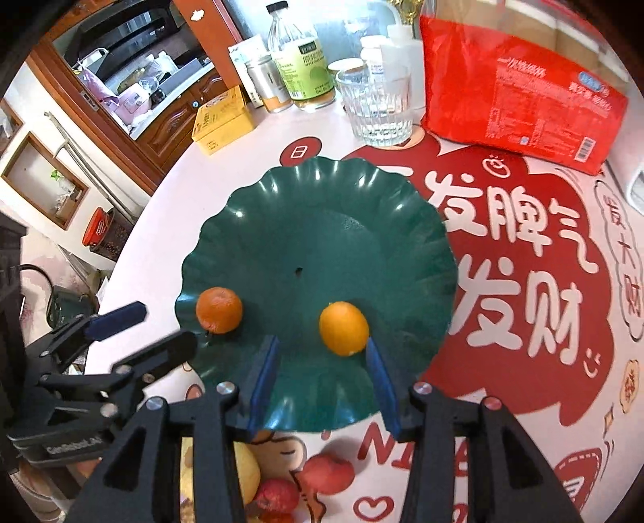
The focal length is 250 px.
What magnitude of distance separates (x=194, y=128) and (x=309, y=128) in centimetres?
22.0

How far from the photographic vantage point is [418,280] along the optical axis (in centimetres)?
16.8

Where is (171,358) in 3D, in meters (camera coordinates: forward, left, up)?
(0.104, 0.078, -0.042)

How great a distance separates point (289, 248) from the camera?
0.22 metres

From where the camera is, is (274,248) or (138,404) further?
(274,248)

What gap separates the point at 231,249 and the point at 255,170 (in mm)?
130

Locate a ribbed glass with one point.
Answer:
(378, 109)

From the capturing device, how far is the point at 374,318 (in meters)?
0.17

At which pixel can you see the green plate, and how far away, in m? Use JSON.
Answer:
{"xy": [322, 209], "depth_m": 0.224}

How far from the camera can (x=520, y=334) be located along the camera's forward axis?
0.14 meters

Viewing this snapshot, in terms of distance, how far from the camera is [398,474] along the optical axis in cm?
12.9

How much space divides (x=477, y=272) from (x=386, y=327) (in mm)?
90

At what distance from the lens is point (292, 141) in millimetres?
303

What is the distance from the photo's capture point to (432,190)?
0.21 metres

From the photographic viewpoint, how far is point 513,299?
15.4 centimetres

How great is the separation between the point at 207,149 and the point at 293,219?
0.866ft

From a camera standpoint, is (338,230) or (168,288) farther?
(168,288)

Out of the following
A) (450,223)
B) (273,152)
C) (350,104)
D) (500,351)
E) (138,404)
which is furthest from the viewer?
(273,152)

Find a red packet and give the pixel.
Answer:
(519, 93)

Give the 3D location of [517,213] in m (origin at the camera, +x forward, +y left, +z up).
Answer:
(0.178, -0.189, 0.062)
